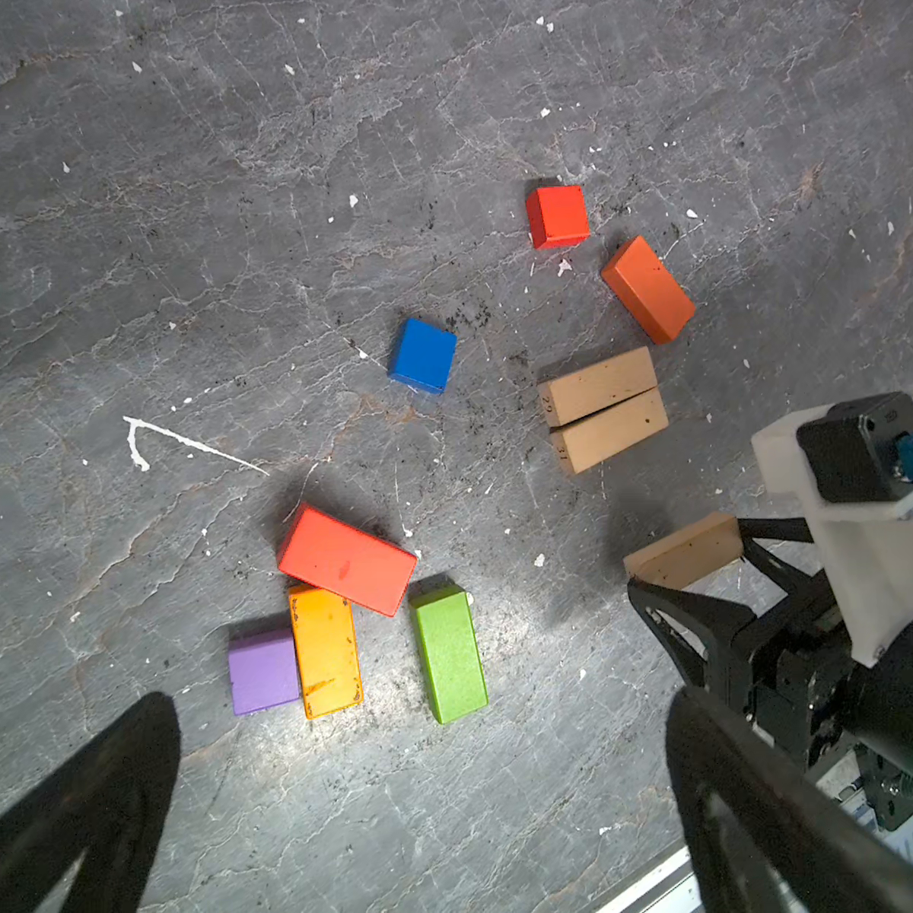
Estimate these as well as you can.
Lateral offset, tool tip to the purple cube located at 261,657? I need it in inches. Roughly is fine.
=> Left: 3 inches.
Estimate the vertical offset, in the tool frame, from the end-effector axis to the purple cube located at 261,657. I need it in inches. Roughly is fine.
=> Down: 4 inches.
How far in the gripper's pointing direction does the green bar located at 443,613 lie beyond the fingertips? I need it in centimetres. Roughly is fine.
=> Approximately 14 centimetres.
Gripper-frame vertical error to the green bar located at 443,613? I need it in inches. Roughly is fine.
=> Down: 5 inches.
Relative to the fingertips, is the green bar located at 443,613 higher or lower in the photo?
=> Higher.
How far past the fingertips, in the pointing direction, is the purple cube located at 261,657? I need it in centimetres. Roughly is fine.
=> Approximately 11 centimetres.
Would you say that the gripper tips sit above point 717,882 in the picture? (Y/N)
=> Y.
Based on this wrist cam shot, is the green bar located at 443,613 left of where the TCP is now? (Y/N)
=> N.
